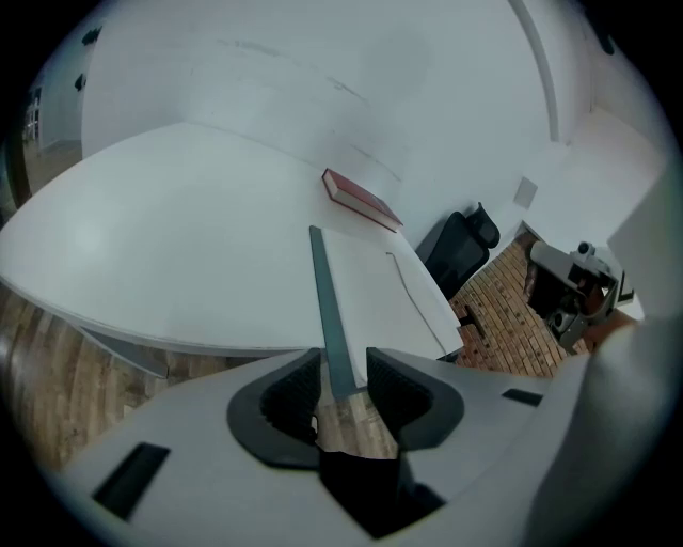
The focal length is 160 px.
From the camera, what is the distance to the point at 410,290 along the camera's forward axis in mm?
271

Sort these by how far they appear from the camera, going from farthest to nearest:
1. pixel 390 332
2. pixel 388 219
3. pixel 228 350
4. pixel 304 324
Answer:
pixel 388 219
pixel 390 332
pixel 304 324
pixel 228 350

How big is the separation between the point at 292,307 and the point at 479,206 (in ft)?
3.679

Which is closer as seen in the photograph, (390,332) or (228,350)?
(228,350)

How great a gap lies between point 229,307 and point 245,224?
0.339ft

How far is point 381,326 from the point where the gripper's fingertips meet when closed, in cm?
7.5

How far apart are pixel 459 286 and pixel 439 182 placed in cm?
75.6

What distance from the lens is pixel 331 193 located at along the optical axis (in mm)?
377

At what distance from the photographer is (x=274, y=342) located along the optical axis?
0.110 m

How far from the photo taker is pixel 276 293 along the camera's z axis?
0.454 ft

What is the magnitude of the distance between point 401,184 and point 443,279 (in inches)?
27.56

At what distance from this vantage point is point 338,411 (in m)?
0.701

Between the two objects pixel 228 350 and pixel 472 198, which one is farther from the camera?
pixel 472 198

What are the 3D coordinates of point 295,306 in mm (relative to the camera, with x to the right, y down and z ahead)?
(-42, 30, 140)

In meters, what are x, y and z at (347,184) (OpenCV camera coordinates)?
(0.018, -0.256, 0.429)

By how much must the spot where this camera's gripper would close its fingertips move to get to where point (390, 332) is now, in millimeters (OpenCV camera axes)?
(48, 15, 65)

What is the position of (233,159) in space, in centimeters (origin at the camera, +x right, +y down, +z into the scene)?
(-21.4, -22.5, 24.5)

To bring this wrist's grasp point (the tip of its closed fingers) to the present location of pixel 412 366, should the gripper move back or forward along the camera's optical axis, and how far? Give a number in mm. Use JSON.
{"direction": "back", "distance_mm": 41}

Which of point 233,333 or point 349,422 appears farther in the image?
point 349,422

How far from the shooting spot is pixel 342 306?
16.4cm

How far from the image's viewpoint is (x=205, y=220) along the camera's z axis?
0.444 ft

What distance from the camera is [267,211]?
204 mm

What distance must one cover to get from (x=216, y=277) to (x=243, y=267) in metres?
0.027

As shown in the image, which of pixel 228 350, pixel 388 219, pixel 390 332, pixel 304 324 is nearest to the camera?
pixel 228 350

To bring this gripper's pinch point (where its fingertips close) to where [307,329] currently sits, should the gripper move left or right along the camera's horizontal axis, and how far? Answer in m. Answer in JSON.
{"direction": "left", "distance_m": 0.037}

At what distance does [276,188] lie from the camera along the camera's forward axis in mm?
260

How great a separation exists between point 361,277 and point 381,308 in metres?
0.049
